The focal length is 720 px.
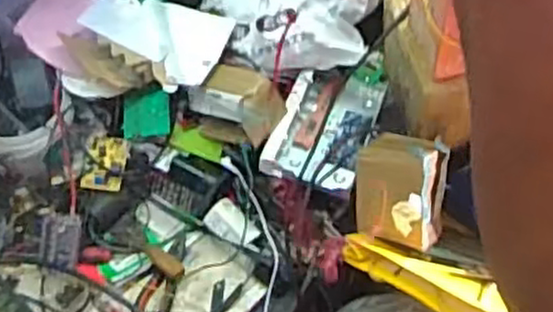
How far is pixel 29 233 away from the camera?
111.2cm

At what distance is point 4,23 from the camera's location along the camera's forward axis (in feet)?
3.657

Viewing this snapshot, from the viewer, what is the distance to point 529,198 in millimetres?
343

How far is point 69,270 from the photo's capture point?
1083 millimetres

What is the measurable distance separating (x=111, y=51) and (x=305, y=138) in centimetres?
31.0

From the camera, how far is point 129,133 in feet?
3.741

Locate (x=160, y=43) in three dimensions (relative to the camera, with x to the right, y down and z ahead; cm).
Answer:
(-16.6, -16.2, 107.9)

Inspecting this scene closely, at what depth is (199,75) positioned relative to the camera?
41.43 inches

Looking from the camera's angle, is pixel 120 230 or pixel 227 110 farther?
pixel 120 230

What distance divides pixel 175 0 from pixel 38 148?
0.301 meters

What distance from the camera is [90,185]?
1.107 meters

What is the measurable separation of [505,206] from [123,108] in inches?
34.35

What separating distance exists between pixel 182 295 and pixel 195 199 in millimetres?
150

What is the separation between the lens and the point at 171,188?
1133 mm

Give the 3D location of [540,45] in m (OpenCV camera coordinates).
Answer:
(0.106, -0.044, 0.287)

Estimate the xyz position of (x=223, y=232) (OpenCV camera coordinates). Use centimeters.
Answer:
(-7.9, 11.5, 108.9)

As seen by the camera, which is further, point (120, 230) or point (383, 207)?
point (120, 230)

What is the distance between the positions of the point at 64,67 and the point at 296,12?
35.0 cm

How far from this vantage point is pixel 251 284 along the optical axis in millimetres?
1053

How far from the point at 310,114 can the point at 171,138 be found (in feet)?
0.712
